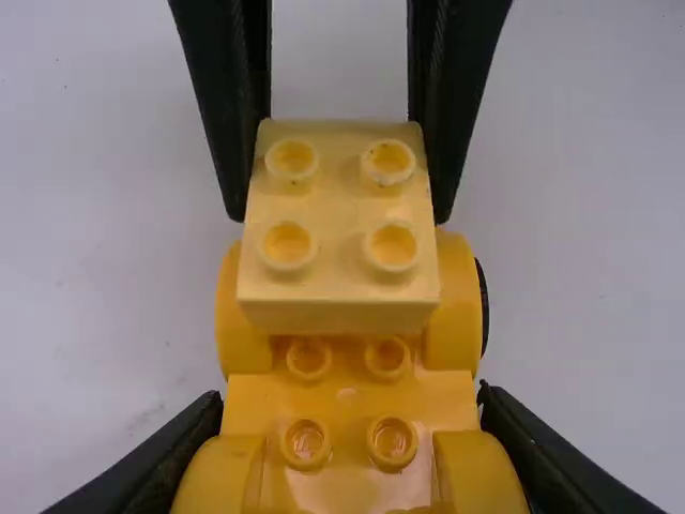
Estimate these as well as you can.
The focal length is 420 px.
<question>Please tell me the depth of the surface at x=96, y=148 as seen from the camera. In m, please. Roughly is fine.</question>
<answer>0.16 metres</answer>
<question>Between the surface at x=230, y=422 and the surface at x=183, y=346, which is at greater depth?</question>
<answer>The surface at x=183, y=346</answer>
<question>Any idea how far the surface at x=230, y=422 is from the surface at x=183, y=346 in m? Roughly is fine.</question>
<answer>0.04 metres</answer>
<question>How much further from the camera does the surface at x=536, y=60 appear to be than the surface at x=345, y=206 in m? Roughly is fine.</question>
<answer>0.12 metres</answer>
